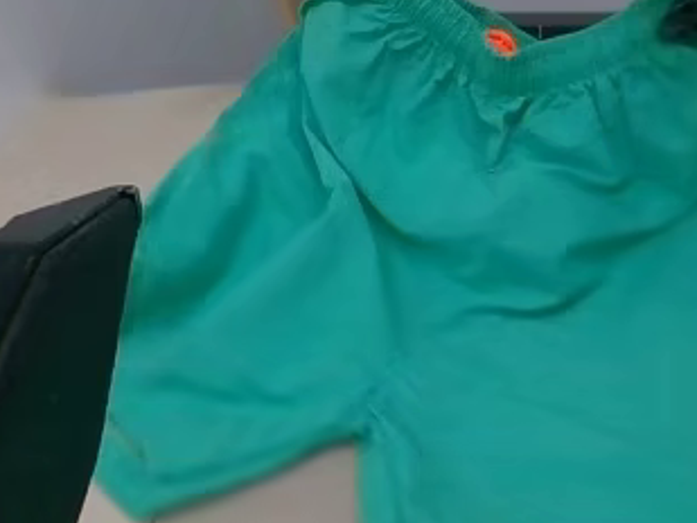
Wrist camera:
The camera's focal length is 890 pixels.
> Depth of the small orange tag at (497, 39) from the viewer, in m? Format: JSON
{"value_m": 0.453}
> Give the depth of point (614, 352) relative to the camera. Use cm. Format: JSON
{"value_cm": 40.5}
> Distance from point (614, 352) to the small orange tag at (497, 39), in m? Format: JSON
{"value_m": 0.169}
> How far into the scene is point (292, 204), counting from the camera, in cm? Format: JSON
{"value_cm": 47.9}
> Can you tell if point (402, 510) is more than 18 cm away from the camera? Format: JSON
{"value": true}
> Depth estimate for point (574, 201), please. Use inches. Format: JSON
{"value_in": 17.4}
